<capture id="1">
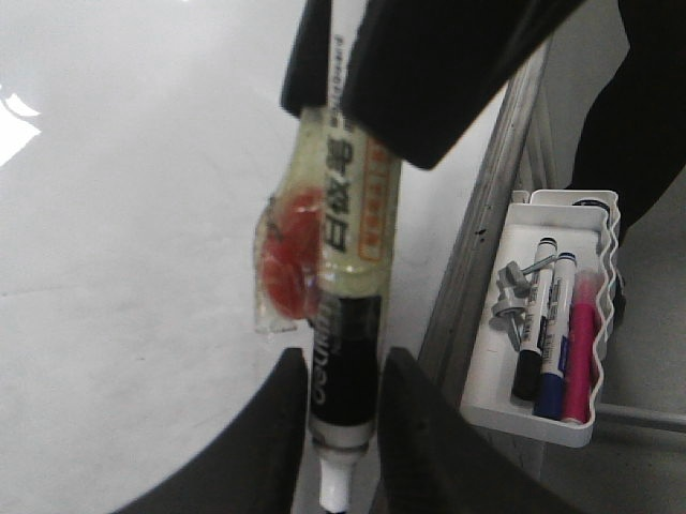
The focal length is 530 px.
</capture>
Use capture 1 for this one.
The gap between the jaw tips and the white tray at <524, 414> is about 0.284 m.
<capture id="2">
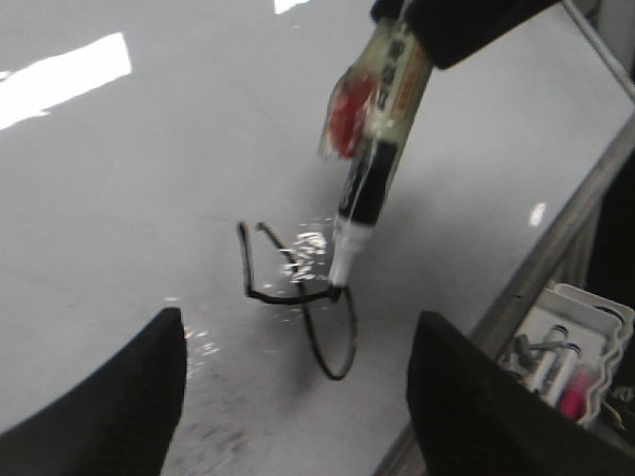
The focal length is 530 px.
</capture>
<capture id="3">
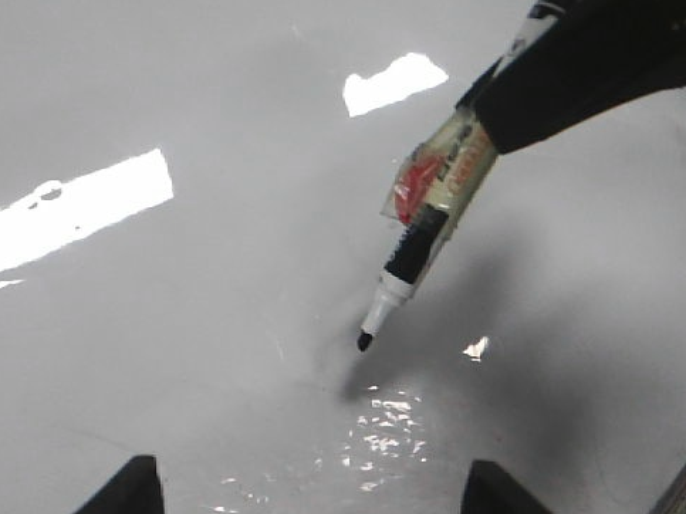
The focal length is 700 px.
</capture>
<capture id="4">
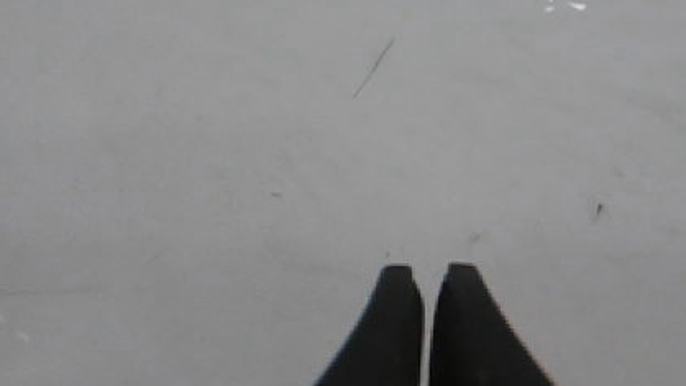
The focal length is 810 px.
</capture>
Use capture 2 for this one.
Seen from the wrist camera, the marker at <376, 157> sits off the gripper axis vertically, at 0.025 m up.
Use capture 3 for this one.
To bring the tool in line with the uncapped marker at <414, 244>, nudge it right.
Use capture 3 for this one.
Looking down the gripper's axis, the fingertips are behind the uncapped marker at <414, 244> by 0.137 m.
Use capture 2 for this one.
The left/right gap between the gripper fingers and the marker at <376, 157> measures 0.025 m to the right.
